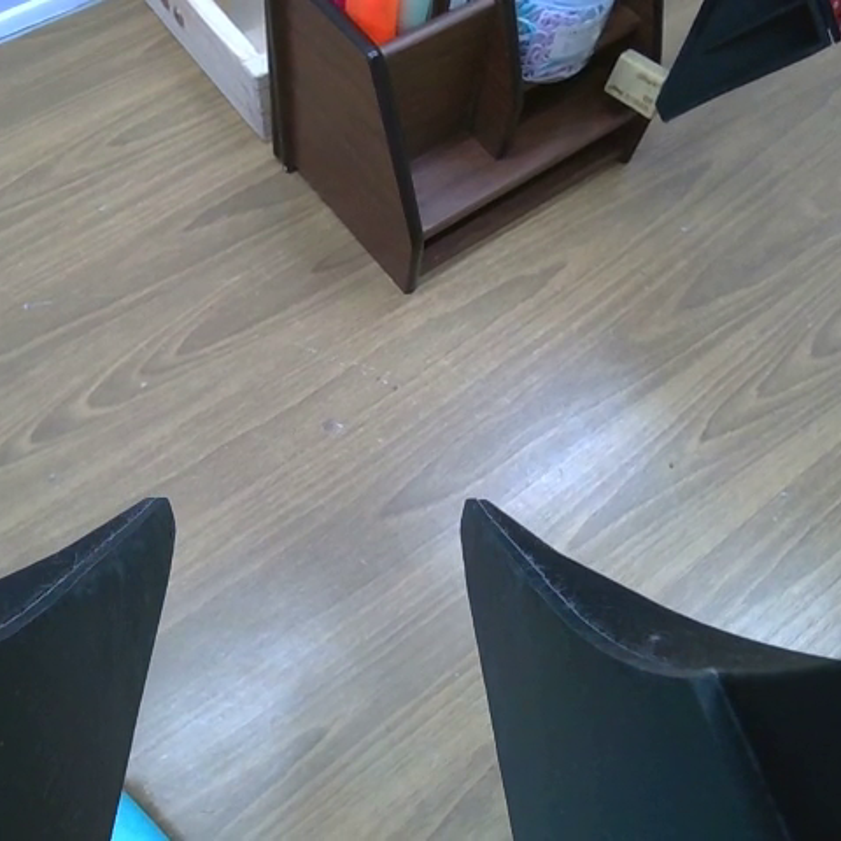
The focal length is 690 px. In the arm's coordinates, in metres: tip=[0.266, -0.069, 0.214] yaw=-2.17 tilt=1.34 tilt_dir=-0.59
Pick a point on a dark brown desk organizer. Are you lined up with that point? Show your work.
Dark brown desk organizer: pixel (419, 135)
Where the gripper would land if lowered vertically: (344, 653)
Offset right in the picture: about 0.044 m
Offset up in the picture: about 0.259 m
Picture right, in the arm's axes = (cos(yaw), sin(yaw)) = (cos(-2.17), sin(-2.17)) = (-0.564, -0.826)
Picture up, in the arm's axes = (-sin(yaw), cos(yaw)) = (0.826, -0.564)
Move = offset right * picture right + offset up * picture up = 0.044 * (-0.564, -0.826) + 0.259 * (0.826, -0.564) = (0.189, -0.182) m
New position = tip + move = (0.266, -0.069) + (0.189, -0.182) = (0.455, -0.251) m
Length of the move = sqrt(0.189^2 + (-0.182)^2) = 0.262 m
Lined up (within 0.02 m)? 0.262 >= 0.02, so no
